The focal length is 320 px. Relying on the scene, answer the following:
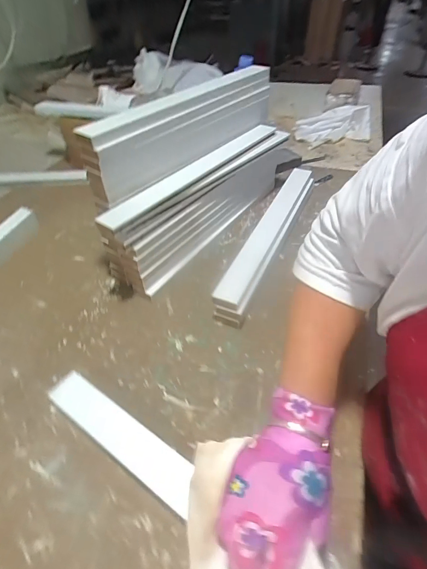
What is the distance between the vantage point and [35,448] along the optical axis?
0.361 meters

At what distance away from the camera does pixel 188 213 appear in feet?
1.754

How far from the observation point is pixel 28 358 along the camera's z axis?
0.445 m

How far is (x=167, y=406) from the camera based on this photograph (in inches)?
15.35

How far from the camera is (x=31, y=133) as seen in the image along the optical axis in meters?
1.137

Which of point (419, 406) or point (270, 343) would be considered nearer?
point (419, 406)

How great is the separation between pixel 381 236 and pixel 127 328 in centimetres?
36.4

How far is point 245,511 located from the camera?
0.815 ft

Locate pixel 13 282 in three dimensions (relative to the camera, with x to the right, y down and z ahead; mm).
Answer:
(-340, -3, 541)

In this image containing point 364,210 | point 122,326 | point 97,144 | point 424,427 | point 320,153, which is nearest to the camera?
point 424,427

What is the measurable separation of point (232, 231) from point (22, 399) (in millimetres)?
446

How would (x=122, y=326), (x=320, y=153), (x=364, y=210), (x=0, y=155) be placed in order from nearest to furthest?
1. (x=364, y=210)
2. (x=122, y=326)
3. (x=320, y=153)
4. (x=0, y=155)

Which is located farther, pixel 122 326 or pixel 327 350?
pixel 122 326

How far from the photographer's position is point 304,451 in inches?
10.73

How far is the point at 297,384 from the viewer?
29.9 centimetres

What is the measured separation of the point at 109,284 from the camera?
547 mm

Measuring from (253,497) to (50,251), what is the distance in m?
0.548

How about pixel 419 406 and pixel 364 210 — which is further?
pixel 364 210

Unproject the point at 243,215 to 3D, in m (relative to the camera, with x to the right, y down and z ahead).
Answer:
(0.063, -0.147, 0.675)

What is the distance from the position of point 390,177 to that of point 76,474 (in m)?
0.409

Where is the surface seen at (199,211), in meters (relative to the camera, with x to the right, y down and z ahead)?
(-0.025, -0.127, 0.548)

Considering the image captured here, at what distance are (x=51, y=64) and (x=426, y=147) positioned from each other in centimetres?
193.9

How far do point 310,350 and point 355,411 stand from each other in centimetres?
12.9
